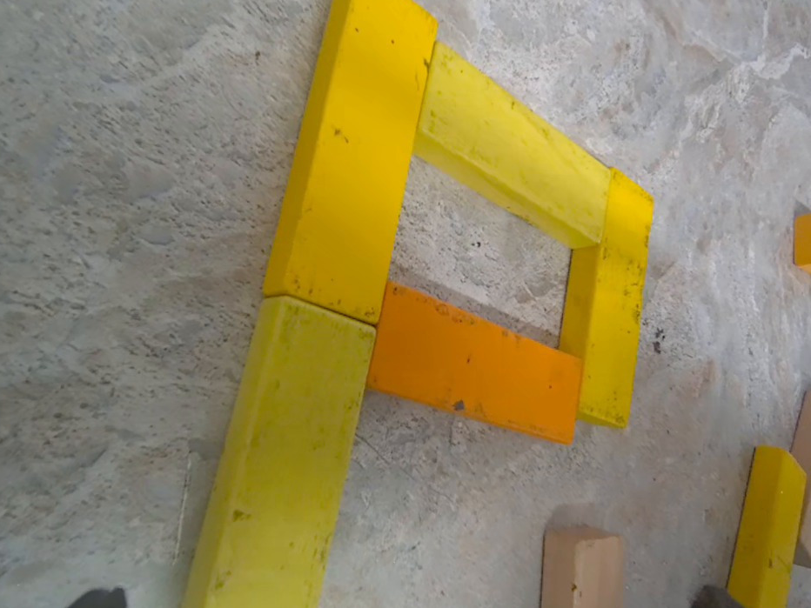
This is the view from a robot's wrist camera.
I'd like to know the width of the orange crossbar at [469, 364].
To fit around the orange crossbar at [469, 364], the fingers should spread 2.7 cm.
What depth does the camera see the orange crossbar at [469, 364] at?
Relative to the camera, the orange crossbar at [469, 364] sits at a depth of 17.0 cm.
